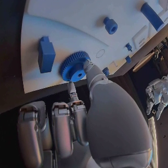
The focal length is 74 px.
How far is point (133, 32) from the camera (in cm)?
13.8
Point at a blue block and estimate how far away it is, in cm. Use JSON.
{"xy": [46, 54], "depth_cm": 5.3}
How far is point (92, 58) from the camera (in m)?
0.150
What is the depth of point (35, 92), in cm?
12.9
